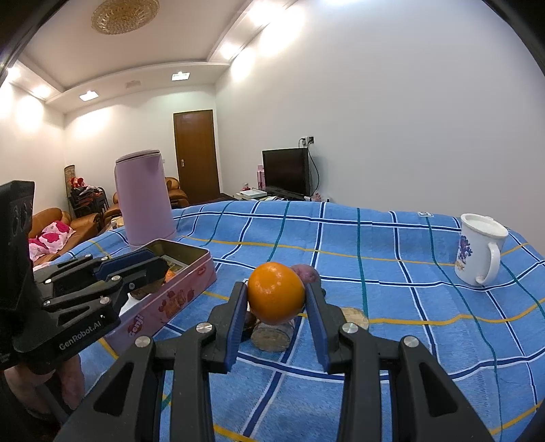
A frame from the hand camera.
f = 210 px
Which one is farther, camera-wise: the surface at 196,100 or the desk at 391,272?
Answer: the surface at 196,100
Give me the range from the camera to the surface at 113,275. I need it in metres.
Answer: ~0.116 metres
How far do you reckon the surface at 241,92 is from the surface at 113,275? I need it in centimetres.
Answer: ~347.5 centimetres
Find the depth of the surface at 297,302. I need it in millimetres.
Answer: ~113 millimetres
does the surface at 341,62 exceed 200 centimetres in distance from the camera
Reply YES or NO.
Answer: NO
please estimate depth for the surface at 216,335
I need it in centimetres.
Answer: ~7.6 centimetres
